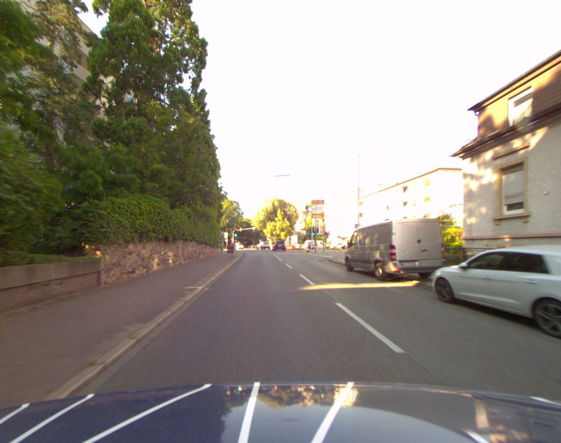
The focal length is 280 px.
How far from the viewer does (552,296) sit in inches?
187

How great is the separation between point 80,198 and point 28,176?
24.2 feet

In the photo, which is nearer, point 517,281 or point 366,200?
point 517,281

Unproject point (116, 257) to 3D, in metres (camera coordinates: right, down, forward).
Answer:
(-5.66, 1.23, 8.91)

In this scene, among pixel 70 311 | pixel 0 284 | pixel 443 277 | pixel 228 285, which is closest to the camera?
pixel 0 284

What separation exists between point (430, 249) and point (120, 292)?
1045 cm

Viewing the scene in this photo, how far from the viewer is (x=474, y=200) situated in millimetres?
14051

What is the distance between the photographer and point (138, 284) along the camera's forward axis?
9322 millimetres

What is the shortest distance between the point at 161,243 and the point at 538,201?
51.0ft

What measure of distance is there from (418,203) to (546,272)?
47582mm

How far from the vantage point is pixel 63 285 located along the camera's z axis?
642cm

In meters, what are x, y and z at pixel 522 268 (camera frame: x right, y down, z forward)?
(4.47, 0.90, 5.55)

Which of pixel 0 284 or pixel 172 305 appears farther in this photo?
pixel 172 305

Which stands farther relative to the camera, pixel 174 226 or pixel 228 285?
pixel 174 226

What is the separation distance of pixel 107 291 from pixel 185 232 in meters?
8.82

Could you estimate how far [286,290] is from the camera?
9094 millimetres

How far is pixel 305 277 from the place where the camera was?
1200cm

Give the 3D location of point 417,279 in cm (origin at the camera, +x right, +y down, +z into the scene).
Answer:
(536, 237, 1144)

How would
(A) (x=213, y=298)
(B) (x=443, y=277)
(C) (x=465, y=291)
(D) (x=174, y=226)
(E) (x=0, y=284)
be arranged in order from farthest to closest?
(D) (x=174, y=226) → (A) (x=213, y=298) → (B) (x=443, y=277) → (C) (x=465, y=291) → (E) (x=0, y=284)

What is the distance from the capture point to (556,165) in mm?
10505

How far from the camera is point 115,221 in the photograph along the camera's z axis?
343 inches

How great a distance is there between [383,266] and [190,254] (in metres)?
13.1

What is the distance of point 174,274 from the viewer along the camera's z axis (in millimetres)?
12484
